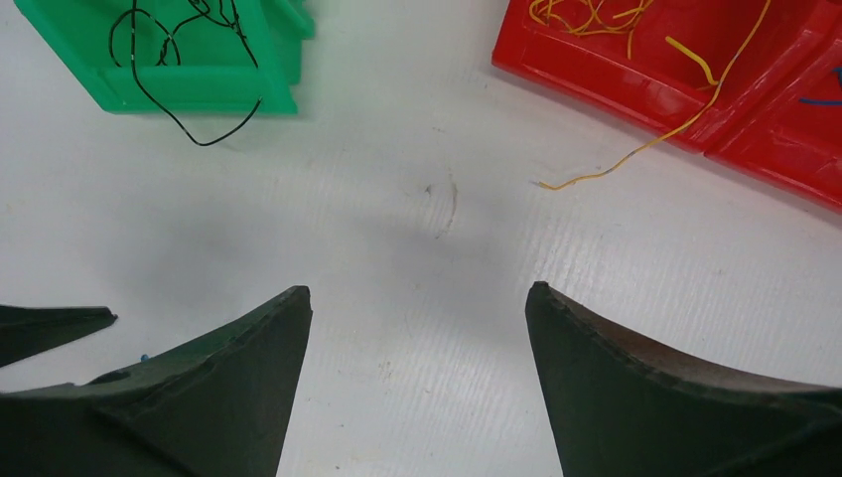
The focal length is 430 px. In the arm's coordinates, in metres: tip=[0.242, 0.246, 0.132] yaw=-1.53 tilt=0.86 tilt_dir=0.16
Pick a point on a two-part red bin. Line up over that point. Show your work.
Two-part red bin: pixel (772, 134)
Spot straight below the gripper: (446, 265)
Gap right in the image ≈ 0.155 m
Gap up in the image ≈ 0.067 m
Image right, in the arm's axes = (cos(yaw), sin(yaw)) = (cos(-1.53), sin(-1.53)) = (0.041, -0.999)
Image up, in the arm's axes = (-sin(yaw), cos(yaw)) = (0.999, 0.041)
Move = gap right × image right + gap up × image up = 0.155 × (0.041, -0.999) + 0.067 × (0.999, 0.041) = (0.073, -0.152) m
Target = tip + move = (0.242, 0.246) + (0.073, -0.152) = (0.315, 0.094) m
Distance to move = √(0.073² + (-0.152)²) = 0.169 m
Lined up already (within 0.02 m)? 0.169 ≥ 0.02, so no
